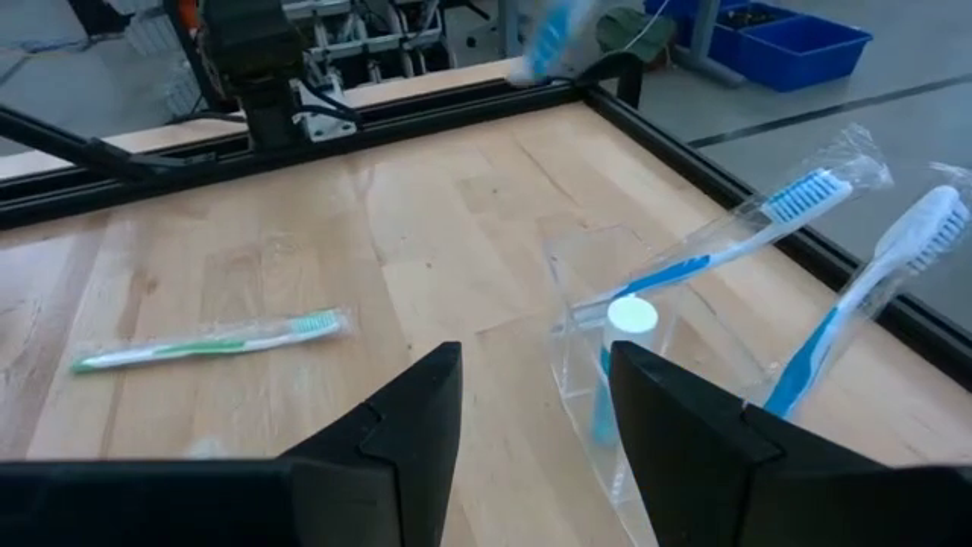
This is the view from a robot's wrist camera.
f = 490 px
Suppose the white cap at column 632, row 313 got nudged directly toward the toothbrush at column 922, row 234. Would it move to the right or left in the image?

right

Does a tool sliding straight from the white cap at column 632, row 313 to the toothbrush at column 922, row 234 move toward the image's left edge?

no

